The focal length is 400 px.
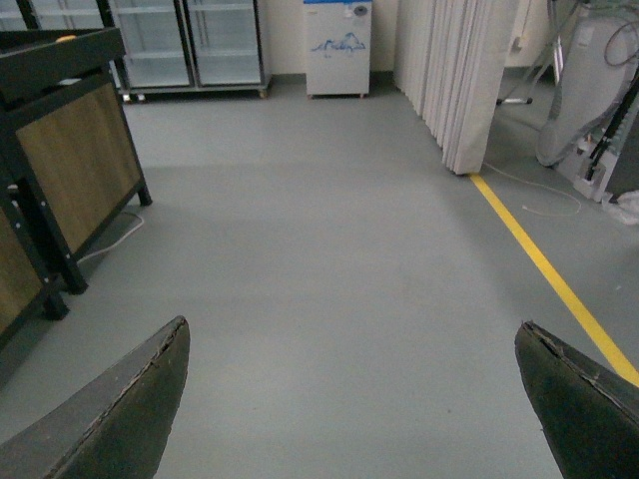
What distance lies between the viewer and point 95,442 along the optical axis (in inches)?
2.52

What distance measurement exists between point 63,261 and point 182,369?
1.328 metres

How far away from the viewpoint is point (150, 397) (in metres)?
0.079

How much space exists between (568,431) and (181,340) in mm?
86

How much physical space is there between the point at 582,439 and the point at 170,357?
3.38 inches

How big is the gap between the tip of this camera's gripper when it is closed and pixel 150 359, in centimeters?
4.7

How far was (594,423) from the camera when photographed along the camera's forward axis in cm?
7.5

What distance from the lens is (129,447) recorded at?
0.074 meters

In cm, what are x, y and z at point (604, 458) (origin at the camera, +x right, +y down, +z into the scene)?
(5.3, 4.0, 7.3)

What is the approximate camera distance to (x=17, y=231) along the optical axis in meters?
1.030

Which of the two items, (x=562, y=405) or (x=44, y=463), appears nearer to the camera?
(x=44, y=463)

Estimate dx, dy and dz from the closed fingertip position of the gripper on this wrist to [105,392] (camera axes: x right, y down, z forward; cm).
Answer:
(-4.6, 0.4, -2.9)

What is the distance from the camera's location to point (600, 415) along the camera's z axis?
7.3 cm

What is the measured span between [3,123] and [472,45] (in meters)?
1.859

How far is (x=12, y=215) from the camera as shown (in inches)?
40.03

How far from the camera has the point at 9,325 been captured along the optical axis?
0.999 m

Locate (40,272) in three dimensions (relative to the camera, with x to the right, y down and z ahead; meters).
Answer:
(-0.788, 0.081, 1.111)

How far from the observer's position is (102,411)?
2.63 inches

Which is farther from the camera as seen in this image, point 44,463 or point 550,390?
point 550,390

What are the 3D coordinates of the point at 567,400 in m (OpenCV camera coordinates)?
(0.051, 0.032, 0.081)

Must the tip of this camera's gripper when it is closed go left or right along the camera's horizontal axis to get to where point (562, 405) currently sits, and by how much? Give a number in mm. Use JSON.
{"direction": "right", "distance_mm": 43}

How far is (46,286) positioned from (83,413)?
1.302 metres
